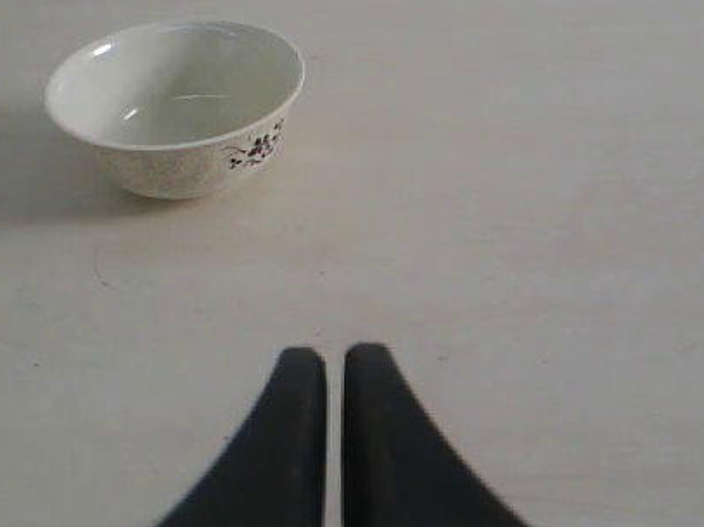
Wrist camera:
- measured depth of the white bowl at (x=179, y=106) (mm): 473
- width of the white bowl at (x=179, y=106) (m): 0.110
